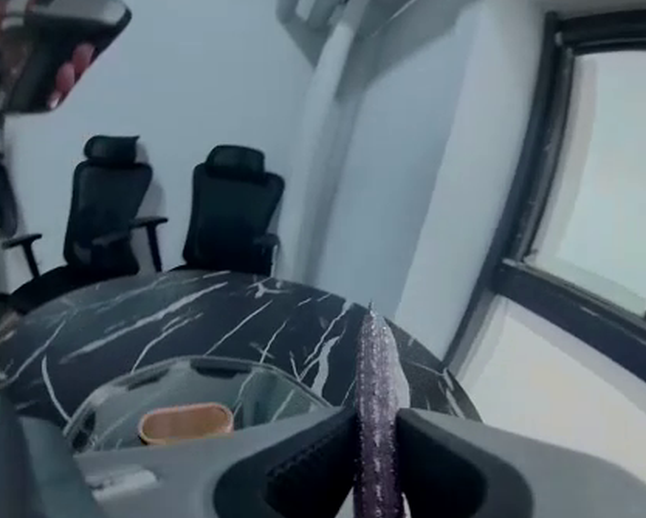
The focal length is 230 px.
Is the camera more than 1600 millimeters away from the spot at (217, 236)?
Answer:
no
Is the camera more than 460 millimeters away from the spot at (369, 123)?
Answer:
yes
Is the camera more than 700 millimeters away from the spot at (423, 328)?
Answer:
no
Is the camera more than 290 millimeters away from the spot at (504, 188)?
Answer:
yes
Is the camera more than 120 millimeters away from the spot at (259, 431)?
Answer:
no
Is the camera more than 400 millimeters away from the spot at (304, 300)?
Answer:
yes
